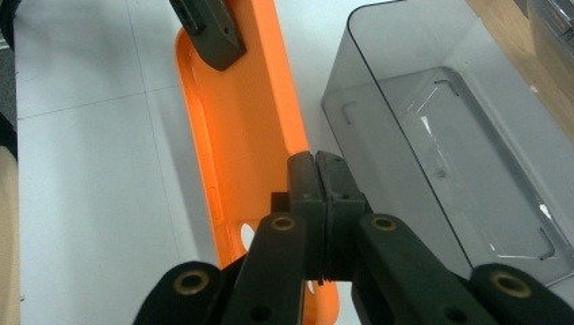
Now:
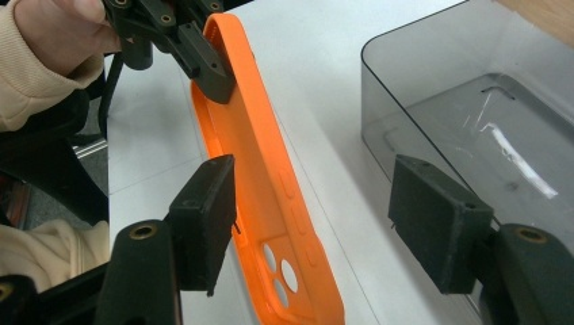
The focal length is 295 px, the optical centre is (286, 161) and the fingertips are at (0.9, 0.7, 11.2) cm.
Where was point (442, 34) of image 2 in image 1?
[416, 20]
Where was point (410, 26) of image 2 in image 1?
[395, 4]
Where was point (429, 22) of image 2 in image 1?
[413, 5]
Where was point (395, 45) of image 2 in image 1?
[377, 19]
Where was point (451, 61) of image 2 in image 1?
[417, 48]
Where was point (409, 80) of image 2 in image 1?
[377, 56]
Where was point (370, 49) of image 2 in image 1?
[356, 17]
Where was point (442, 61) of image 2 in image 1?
[410, 45]
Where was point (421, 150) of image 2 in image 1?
[379, 128]
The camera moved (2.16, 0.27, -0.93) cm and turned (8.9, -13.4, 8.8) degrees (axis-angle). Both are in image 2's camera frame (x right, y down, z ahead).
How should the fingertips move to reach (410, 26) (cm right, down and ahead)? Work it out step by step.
Same point in image 1: (395, 4)
Lens distortion: small
Corrected for the turn = (395, 4) rotated by (-8.9, 13.4, -8.8) degrees = (446, 25)
Shift in x = 446 - 410 = 36 px
Pixels from centre = 446 - 286 = 160 px
Depth = (focal length × move right - pixels from centre × move ahead) / shift = (295 × 2.16 - 160 × (-0.93)) / 36 = (637.2 - (-148.8)) / 36 = 786 / 36 = 21.8 cm
Right of the camera ≈ 9.3 cm
Down from the camera ≈ -10.1 cm
Offset = (right, down, depth) - fingertips = (9.3, -10.1, 21.8) - (0.9, 0.7, 11.2) = (8.4, -10.8, 10.6) cm
Would the fingertips close on that exact spot? no
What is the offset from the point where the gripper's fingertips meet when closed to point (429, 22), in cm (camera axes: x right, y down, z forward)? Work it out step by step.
Same point in image 1: (413, 5)
Lens distortion: small
Corrected for the turn = (413, 5) rotated by (-8.9, 13.4, -8.8) degrees = (466, 21)
Shift in x = 466 - 429 = 37 px
Pixels from centre = 466 - 286 = 180 px
Depth = (focal length × move right - pixels from centre × move ahead) / shift = (295 × 2.16 - 180 × (-0.93)) / 37 = (637.2 - (-167.4)) / 37 = 804.6 / 37 = 21.7 cm
Right of the camera ≈ 10.7 cm
Down from the camera ≈ -10.4 cm
Offset = (right, down, depth) - fingertips = (10.7, -10.4, 21.7) - (0.9, 0.7, 11.2) = (9.8, -11.1, 10.5) cm
Would the fingertips close on that exact spot? no
